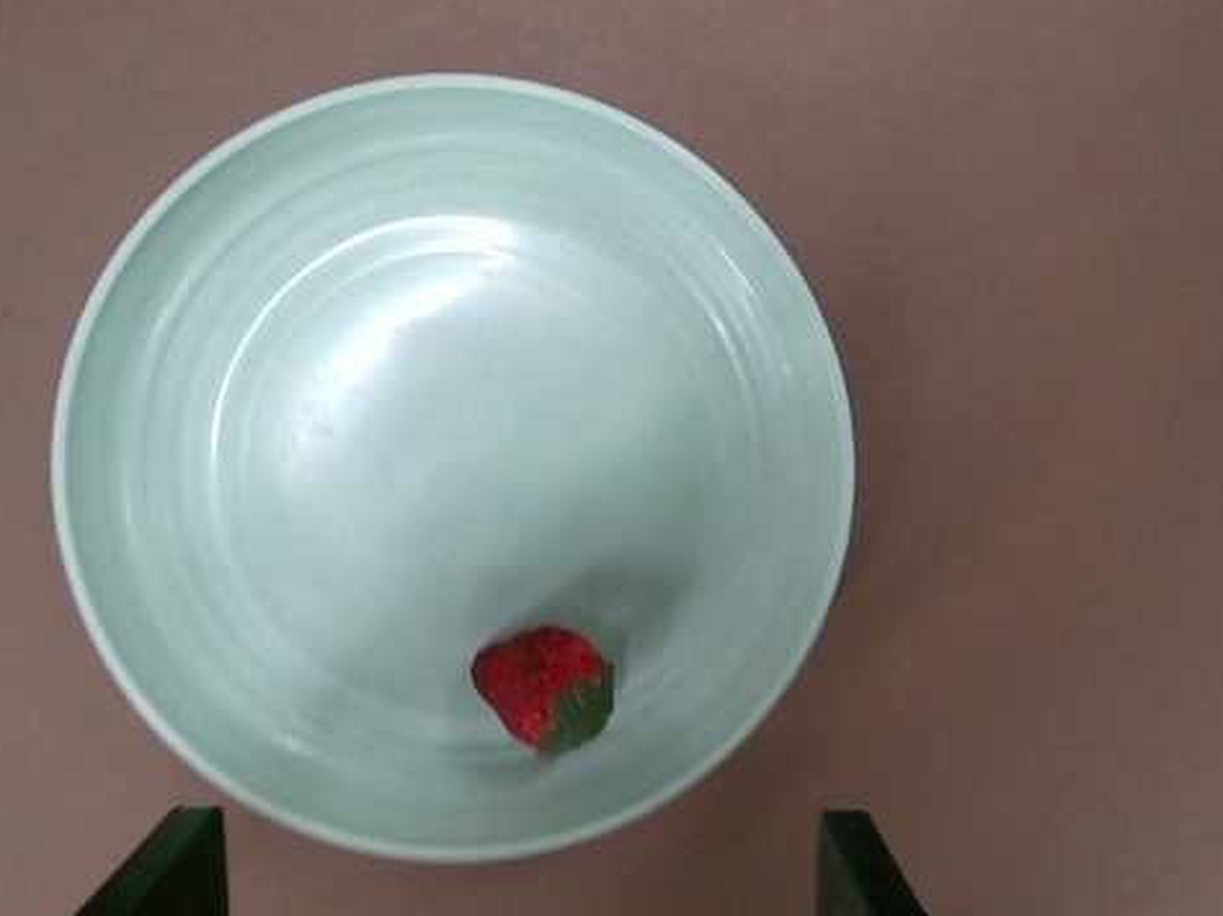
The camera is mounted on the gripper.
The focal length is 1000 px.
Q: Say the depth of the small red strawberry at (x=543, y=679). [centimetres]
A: The camera is 25.4 centimetres from the small red strawberry at (x=543, y=679).
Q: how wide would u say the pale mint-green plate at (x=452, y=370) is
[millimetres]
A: Somewhere near 197 millimetres.
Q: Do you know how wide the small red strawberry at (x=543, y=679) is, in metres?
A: The small red strawberry at (x=543, y=679): about 0.030 metres.
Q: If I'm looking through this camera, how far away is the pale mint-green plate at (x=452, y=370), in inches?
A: Roughly 10.5 inches.
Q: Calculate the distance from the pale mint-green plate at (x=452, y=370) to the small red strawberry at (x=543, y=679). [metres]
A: Around 0.084 metres, point to point.
